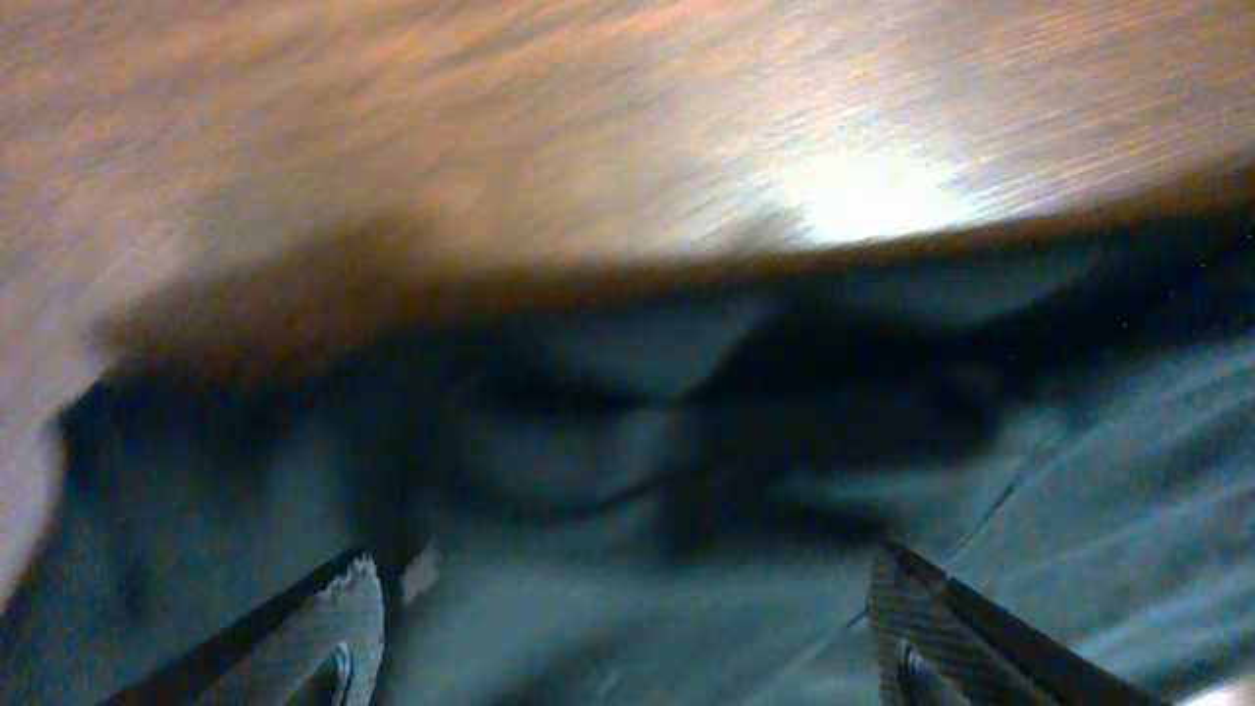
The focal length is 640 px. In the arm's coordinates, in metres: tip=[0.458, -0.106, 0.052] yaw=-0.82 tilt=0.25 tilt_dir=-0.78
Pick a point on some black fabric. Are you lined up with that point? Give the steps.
Black fabric: at (655, 461)
Where the gripper would land: (563, 397)
Error right in the image ≈ 0.023 m
Error up in the image ≈ -0.021 m
Image right, in the arm's axes = (cos(yaw), sin(yaw)) = (cos(-0.82), sin(-0.82)) = (0.682, -0.731)
Image up, in the arm's axes = (-sin(yaw), cos(yaw)) = (0.731, 0.682)
Move = error right × image right + error up × image up = 0.023 × (0.682, -0.731) + (-0.021) × (0.731, 0.682) = (0.000, -0.031) m
New position = tip + move = (0.458, -0.106) + (0.000, -0.031) = (0.458, -0.137) m
Distance to move = √(0.000² + (-0.031)²) = 0.031 m
Lined up (within 0.02 m)? 0.031 ≥ 0.02, so no
